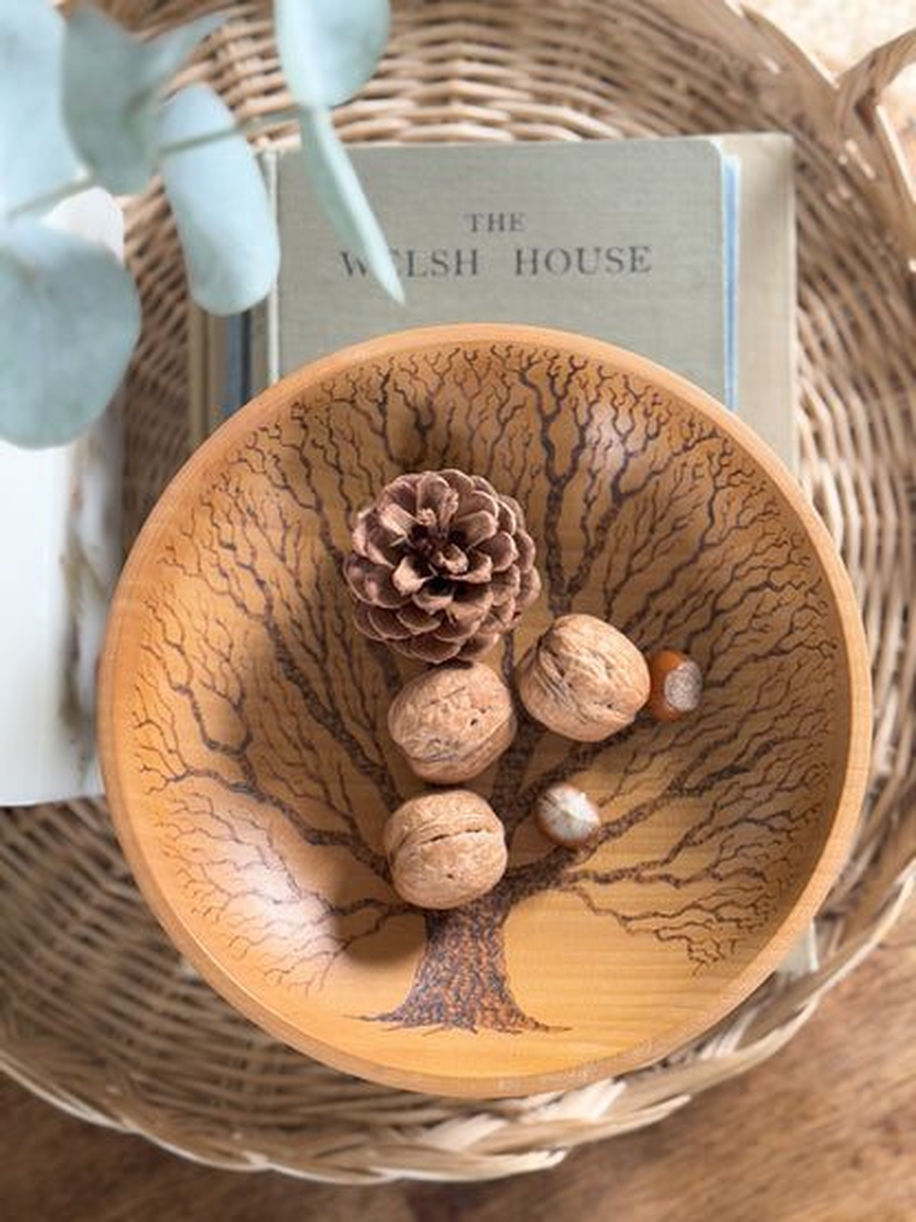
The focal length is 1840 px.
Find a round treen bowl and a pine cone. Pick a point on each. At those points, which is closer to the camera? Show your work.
Round treen bowl: pixel (324, 762), depth ≈ 60.5 cm
Pine cone: pixel (441, 566), depth ≈ 54.9 cm
Depths: 54.9 < 60.5
Closer: pine cone
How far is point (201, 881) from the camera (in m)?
0.570
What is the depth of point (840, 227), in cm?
66.8
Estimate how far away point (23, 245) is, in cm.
42.6
